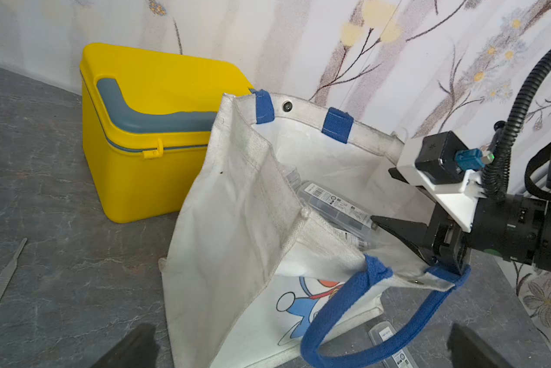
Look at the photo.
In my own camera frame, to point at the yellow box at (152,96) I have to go up.
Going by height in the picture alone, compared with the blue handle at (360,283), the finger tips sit lower.
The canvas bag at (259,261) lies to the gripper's left.
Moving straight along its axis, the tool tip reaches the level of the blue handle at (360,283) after 3 inches.
